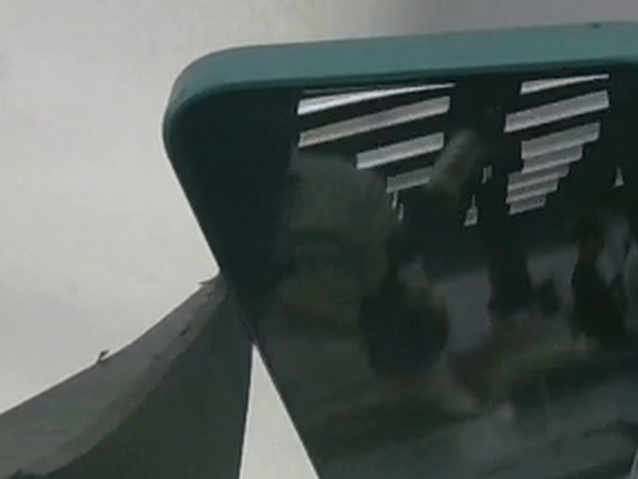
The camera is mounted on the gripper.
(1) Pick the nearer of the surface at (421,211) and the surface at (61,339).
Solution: The surface at (421,211).
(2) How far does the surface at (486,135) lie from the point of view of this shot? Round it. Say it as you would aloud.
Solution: Eleven centimetres.
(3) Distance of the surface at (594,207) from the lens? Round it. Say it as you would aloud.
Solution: Twelve centimetres.
